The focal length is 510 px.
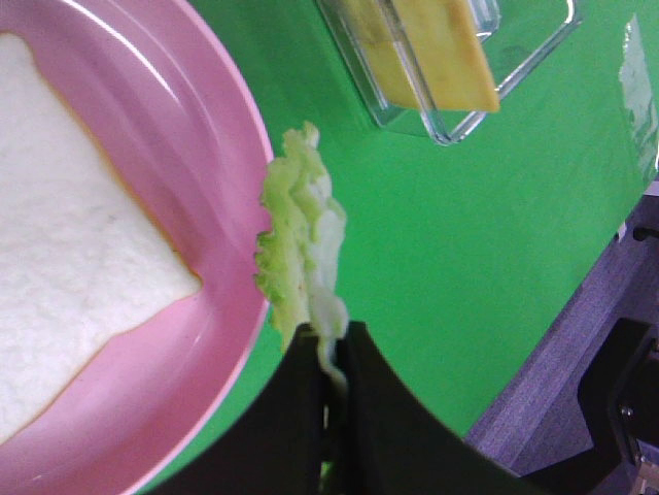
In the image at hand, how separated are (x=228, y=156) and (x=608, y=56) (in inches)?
13.37

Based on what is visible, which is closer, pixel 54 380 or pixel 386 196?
pixel 54 380

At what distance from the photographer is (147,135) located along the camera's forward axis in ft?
0.65

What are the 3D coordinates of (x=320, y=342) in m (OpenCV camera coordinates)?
(-0.001, 0.024, 0.105)

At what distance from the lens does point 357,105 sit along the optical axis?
26.4 cm

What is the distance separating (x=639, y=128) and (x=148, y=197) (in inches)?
16.92

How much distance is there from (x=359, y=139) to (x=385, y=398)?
7.79 inches

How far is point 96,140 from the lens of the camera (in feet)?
0.56

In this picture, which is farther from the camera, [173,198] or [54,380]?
[173,198]

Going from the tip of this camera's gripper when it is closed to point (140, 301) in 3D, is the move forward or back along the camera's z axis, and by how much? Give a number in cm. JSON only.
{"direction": "forward", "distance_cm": 6.6}

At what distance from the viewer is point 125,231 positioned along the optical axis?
179 millimetres

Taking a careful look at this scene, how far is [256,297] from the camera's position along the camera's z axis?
209 millimetres

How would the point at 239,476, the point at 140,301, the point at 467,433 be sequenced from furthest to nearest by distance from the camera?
the point at 467,433
the point at 140,301
the point at 239,476

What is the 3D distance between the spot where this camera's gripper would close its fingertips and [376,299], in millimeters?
173

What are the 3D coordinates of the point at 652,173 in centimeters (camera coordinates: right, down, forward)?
(30.1, -4.7, 47.5)

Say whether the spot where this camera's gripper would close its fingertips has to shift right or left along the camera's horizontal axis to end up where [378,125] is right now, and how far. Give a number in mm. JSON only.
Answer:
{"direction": "right", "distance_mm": 27}

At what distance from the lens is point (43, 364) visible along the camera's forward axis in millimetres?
168

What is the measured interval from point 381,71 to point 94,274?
15.0cm

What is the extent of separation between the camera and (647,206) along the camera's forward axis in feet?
6.64

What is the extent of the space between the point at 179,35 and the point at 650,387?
44.7 centimetres

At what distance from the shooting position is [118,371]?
20.1 centimetres

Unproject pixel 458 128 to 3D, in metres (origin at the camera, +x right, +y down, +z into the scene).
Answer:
(0.060, -0.044, 0.235)

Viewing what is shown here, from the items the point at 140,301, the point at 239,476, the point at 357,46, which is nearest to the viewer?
the point at 239,476

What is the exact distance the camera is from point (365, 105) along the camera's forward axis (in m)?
0.27

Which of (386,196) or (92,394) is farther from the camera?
(386,196)

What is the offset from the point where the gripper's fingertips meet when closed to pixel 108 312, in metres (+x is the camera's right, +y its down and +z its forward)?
(-0.077, -0.001, 0.059)

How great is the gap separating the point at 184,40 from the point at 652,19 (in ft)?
1.40
